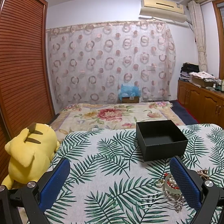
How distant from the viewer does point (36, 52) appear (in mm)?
936

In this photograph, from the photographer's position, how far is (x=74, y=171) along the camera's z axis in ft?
0.951

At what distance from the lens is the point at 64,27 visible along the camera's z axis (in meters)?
1.755

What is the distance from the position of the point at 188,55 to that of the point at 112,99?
175.9cm

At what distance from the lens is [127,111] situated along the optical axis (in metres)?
1.356

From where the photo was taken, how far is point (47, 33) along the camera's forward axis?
176.2 centimetres

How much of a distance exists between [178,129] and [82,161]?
30.3cm

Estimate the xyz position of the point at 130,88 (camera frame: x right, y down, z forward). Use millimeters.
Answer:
(329, -419, 2168)

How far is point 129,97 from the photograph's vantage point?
6.778 feet

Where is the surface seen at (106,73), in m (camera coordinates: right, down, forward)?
(-0.097, -0.667, 2.115)

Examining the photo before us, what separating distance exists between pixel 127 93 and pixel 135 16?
1.482 metres

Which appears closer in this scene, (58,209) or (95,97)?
(58,209)

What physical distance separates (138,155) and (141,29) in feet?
7.275

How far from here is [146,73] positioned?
211.0 cm

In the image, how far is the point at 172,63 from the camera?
1.999 meters

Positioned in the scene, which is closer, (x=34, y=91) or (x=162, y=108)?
(x=34, y=91)

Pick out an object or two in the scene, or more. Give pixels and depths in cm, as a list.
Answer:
- yellow plush toy [28,153]: 44.9 cm
- silver hair comb [156,199]: 19.7 cm

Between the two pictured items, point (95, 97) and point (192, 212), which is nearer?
point (192, 212)
